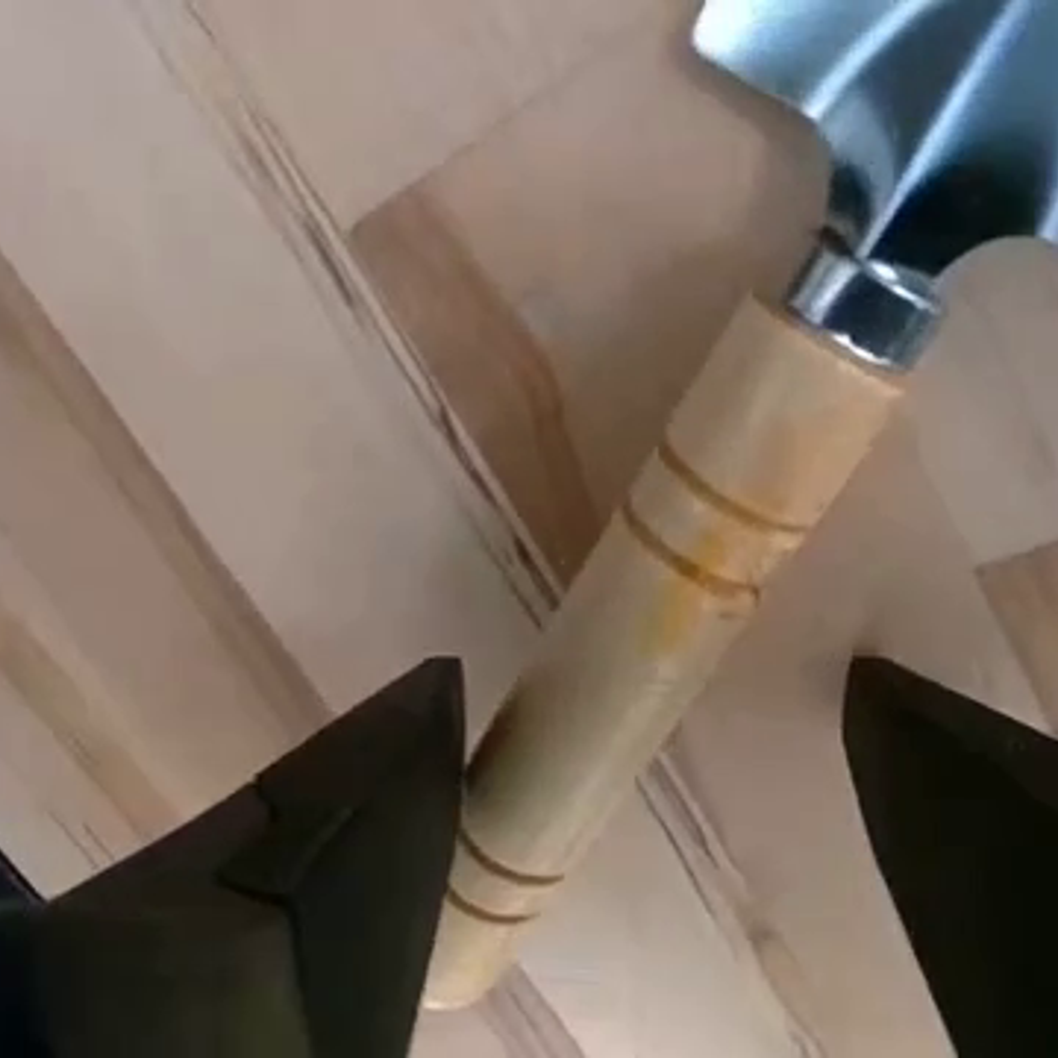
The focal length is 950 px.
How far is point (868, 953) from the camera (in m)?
0.121
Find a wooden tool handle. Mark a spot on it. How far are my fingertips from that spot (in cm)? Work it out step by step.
Where the fingertips would meet: at (673, 694), depth ~ 10.9 cm
Wooden tool handle: at (783, 409), depth ~ 7.8 cm
Forward = object depth - fingertip depth = 7.8 - 10.9 = -3.1 cm
Right of the fingertips ~ 0.6 cm
Down from the fingertips ~ -2.9 cm
Distance = sqrt(forward**2 + right**2 + down**2) = sqrt((-3.1)**2 + 0.6**2 + (-2.9)**2) = 4.3 cm
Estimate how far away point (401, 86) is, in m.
0.091
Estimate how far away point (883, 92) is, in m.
0.074
